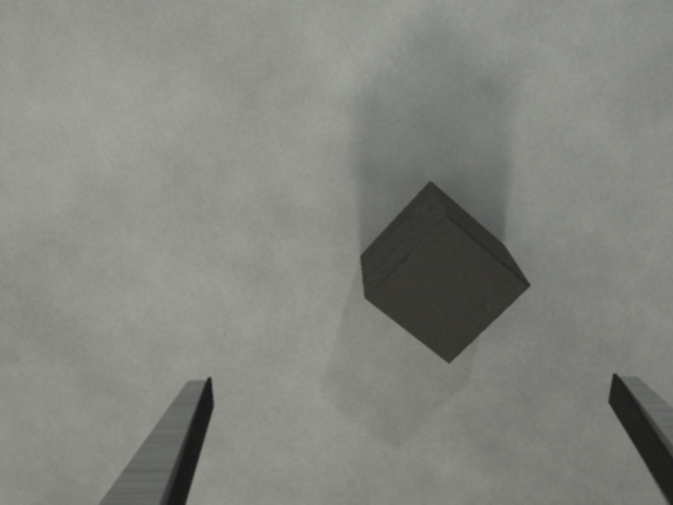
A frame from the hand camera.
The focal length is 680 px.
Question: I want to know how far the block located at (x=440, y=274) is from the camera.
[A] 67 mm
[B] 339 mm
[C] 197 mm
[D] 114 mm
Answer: [C] 197 mm

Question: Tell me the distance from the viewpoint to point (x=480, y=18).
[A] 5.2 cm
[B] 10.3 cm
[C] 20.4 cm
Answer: [C] 20.4 cm

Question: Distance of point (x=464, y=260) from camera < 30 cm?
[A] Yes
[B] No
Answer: [A] Yes

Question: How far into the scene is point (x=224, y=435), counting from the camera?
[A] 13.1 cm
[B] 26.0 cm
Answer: [B] 26.0 cm

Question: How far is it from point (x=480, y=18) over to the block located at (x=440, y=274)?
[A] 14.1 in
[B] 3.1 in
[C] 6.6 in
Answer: [B] 3.1 in

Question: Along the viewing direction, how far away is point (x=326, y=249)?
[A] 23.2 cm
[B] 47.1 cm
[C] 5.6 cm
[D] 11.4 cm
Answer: [A] 23.2 cm

